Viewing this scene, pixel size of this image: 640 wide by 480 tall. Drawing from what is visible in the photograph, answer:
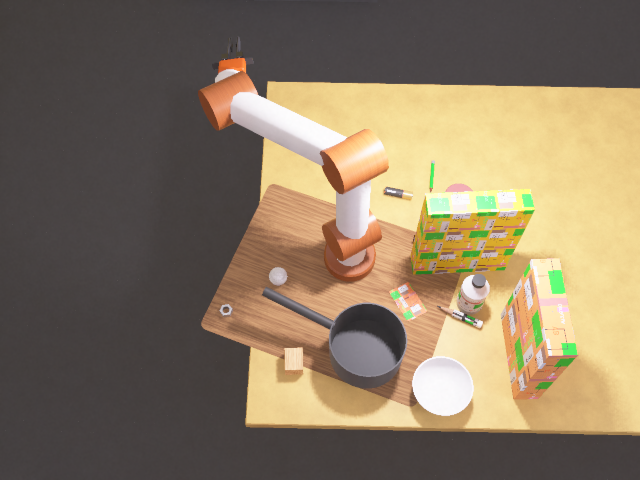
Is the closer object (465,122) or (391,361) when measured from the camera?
(391,361)

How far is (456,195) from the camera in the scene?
161.6 centimetres

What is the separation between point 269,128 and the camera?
1565mm

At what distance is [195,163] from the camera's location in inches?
111.07

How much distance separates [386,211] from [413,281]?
0.199 m

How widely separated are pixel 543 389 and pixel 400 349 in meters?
0.321

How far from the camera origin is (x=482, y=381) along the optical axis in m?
1.736

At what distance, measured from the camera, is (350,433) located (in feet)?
7.788

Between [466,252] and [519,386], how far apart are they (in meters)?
0.317

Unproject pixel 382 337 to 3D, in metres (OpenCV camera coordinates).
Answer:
(0.143, 0.223, 1.778)

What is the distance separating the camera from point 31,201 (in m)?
2.746

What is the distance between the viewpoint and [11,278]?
260.8 centimetres

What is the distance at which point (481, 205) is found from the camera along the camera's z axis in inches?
63.20

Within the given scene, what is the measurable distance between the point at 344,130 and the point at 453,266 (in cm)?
48.4

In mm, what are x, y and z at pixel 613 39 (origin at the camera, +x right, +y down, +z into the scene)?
(1170, -799, 3098)

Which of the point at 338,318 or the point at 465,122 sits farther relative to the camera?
the point at 465,122

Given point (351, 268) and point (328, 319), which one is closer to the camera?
point (328, 319)
